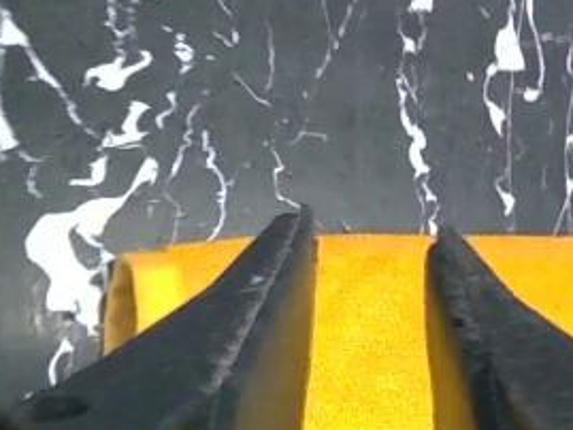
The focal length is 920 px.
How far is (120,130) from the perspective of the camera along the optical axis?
30.8cm

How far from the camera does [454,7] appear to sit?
360 millimetres

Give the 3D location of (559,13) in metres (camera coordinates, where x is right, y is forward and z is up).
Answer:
(0.116, 0.376, 0.085)

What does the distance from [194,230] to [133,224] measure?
2.0 centimetres

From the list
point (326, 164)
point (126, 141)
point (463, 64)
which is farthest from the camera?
point (463, 64)

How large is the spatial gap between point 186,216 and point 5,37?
0.268 ft

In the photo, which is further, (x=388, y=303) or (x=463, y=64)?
(x=463, y=64)

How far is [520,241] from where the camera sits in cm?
34.4

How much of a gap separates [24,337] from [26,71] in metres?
0.084

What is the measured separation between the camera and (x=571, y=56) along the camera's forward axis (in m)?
0.375

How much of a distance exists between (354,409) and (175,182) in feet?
0.315

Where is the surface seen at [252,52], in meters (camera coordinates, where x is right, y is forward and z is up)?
(-0.011, 0.328, 0.058)

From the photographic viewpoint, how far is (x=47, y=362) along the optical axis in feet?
0.953

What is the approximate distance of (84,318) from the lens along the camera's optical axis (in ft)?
0.970

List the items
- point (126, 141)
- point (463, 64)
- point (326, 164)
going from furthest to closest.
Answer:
point (463, 64) > point (326, 164) > point (126, 141)

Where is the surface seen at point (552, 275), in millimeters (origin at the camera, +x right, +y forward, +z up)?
(101, 343, -23)

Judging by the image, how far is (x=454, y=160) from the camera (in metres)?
0.348

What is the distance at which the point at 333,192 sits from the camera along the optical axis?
32.9 centimetres

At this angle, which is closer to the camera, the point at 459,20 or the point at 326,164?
the point at 326,164

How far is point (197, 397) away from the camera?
3.28 inches

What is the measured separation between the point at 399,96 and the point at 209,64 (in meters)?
0.073

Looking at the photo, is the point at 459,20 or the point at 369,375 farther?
the point at 459,20

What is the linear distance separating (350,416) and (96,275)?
0.094m
